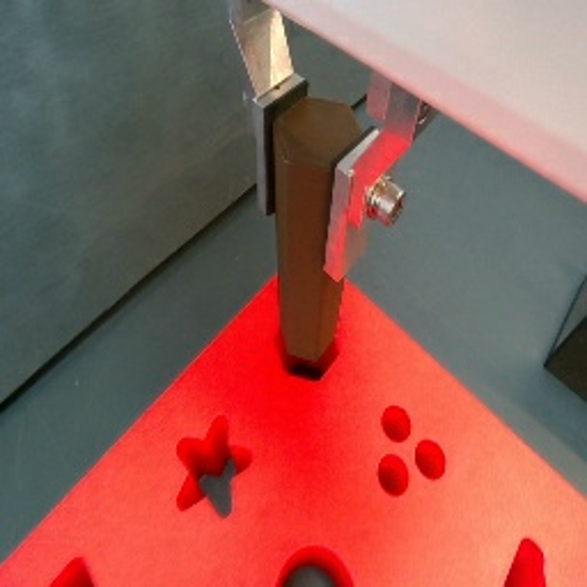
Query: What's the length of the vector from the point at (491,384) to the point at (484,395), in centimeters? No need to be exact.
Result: 1 cm
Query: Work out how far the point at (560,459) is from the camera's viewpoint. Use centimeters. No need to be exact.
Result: 22 cm
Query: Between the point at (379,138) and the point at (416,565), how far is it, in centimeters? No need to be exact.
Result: 13 cm
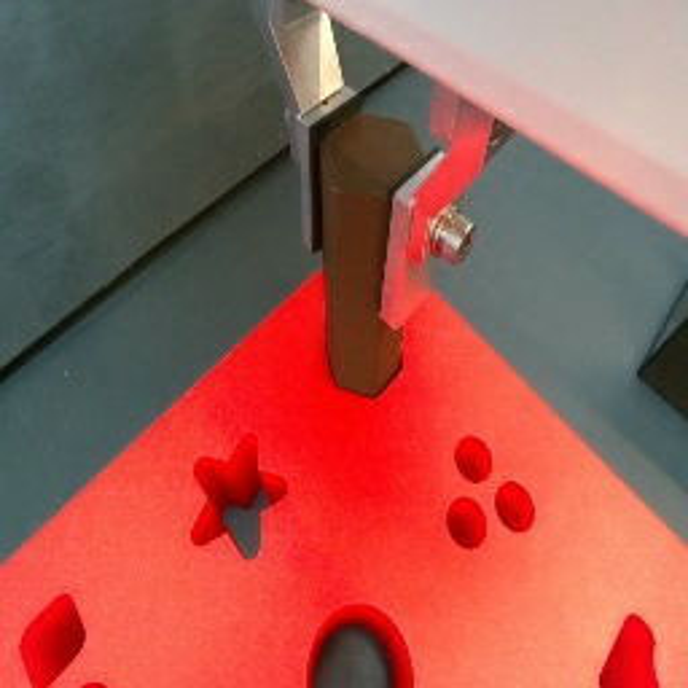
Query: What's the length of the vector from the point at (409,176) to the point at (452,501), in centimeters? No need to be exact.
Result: 9 cm
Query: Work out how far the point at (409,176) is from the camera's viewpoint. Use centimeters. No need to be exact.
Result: 12 cm
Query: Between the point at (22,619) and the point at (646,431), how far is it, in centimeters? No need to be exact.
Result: 29 cm
